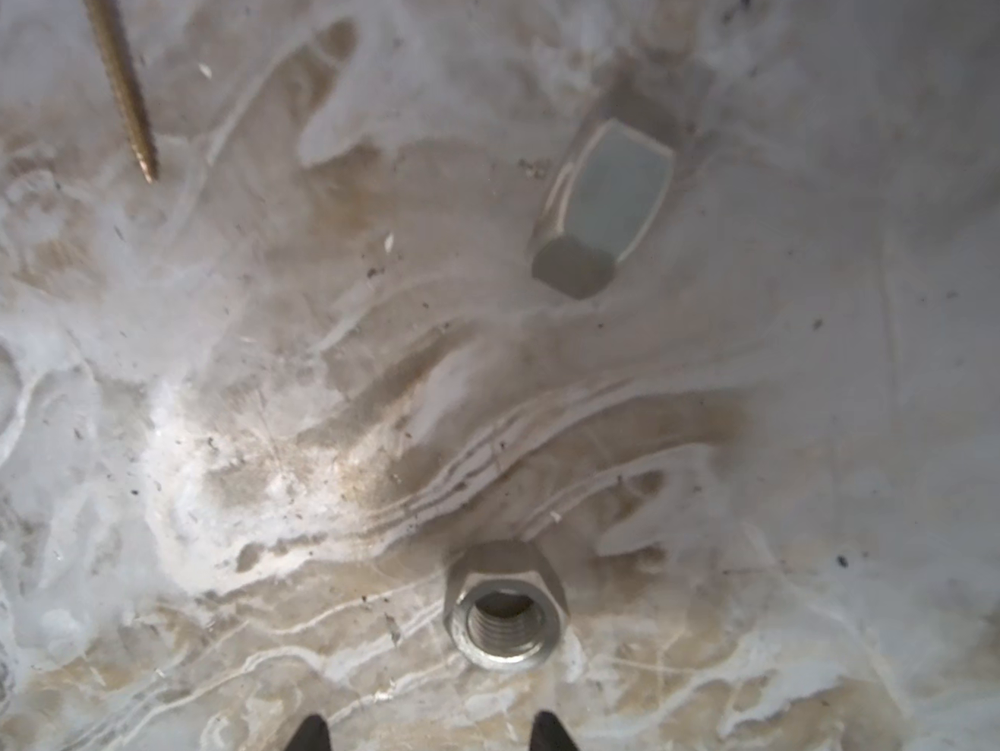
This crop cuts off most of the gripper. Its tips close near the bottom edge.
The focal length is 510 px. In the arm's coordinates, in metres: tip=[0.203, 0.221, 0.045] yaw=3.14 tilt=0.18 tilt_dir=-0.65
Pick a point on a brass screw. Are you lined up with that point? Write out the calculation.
Brass screw: pixel (123, 83)
Where the gripper would land: (443, 624)
Gap right in the picture ≈ -0.056 m
Gap up in the picture ≈ 0.105 m
Picture right, in the arm's axes = (cos(yaw), sin(yaw)) = (cos(3.14), sin(3.14)) = (-1.000, 0.002)
Picture up, in the arm's axes = (-sin(yaw), cos(yaw)) = (-0.002, -1.000)
Move = gap right × picture right + gap up × picture up = -0.056 × (-1.000, 0.002) + 0.105 × (-0.002, -1.000) = (0.056, -0.105) m
Target = tip + move = (0.203, 0.221) + (0.056, -0.105) = (0.259, 0.116) m
Length of the move = √(0.056² + (-0.105)²) = 0.119 m
Lined up (within 0.02 m)? 0.119 ≥ 0.02, so no
